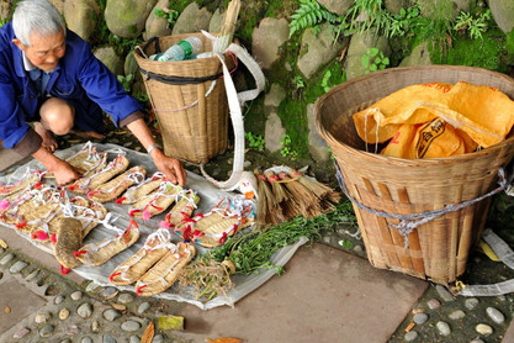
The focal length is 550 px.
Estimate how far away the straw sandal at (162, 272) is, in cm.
246.1
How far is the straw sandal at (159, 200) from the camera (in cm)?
294.1
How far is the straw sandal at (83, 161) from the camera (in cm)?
339.0
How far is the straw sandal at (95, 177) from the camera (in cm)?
322.7
